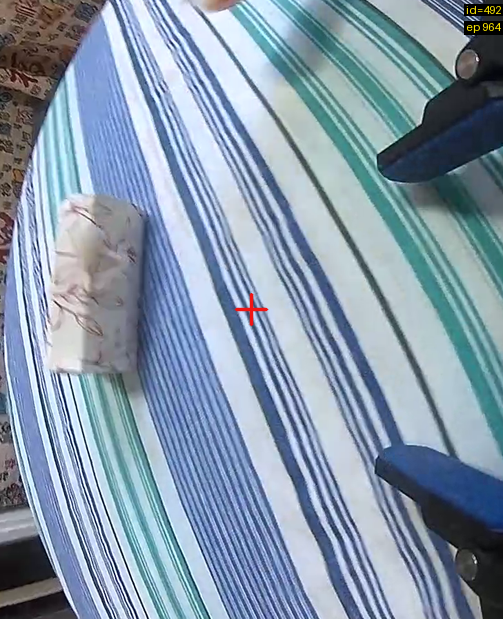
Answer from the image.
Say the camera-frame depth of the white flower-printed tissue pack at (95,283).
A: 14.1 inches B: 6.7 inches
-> B
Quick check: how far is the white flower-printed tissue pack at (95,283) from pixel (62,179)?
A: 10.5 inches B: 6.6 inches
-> B
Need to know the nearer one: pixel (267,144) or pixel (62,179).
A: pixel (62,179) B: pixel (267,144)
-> B
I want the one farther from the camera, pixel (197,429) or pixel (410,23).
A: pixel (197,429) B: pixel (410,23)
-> A
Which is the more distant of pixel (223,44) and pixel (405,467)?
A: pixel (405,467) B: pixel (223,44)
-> B
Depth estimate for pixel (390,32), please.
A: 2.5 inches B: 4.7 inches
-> B
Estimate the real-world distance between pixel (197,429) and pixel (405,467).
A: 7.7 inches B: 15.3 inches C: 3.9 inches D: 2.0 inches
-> C
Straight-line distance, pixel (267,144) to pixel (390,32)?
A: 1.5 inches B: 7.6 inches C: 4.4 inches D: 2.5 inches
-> D
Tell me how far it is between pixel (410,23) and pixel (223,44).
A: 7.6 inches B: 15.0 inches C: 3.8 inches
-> C
